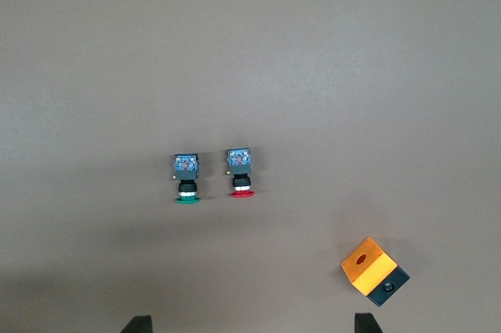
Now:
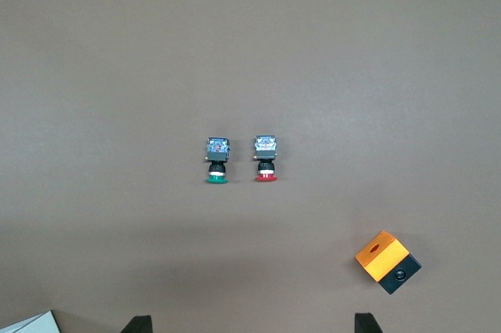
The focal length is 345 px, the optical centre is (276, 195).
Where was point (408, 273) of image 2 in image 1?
[396, 284]
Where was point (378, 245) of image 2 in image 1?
[364, 256]
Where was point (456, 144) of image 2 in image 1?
[443, 143]
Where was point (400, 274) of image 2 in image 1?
[388, 286]
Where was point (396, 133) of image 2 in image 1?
[381, 135]
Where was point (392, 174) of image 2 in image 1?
[377, 179]
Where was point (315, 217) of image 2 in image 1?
[297, 229]
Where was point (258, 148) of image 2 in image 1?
[231, 163]
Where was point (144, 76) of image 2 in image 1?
[90, 85]
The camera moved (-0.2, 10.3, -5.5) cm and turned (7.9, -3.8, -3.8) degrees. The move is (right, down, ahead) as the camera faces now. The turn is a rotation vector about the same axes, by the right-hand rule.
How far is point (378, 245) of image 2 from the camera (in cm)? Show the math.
Same point in image 1: (364, 256)
Lens distortion: small
Without the rotation = (364, 256) rotated by (-7.9, 3.8, 3.8) degrees = (386, 315)
Shift in y = 315 − 245 = 70 px
Pixels from centre = 315 − 195 = 120 px
Depth = (focal length × move down − pixels from centre × move ahead) ÷ shift = (345 × 10.3 − 120 × (-5.5)) ÷ 70 = (3553.5 − (-660)) ÷ 70 = 4213.5 ÷ 70 = 60.2 cm
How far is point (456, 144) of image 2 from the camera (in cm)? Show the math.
Same point in image 1: (443, 143)
Lens distortion: small
Without the rotation = (443, 143) rotated by (-7.9, 3.8, 3.8) degrees = (472, 202)
Shift in y = 202 − 144 = 58 px
Pixels from centre = 202 − 195 = 7 px
Depth = (focal length × move down − pixels from centre × move ahead) ÷ shift = (345 × 10.3 − 7 × (-5.5)) ÷ 58 = (3553.5 − (-38.5)) ÷ 58 = 3592 ÷ 58 = 61.9 cm
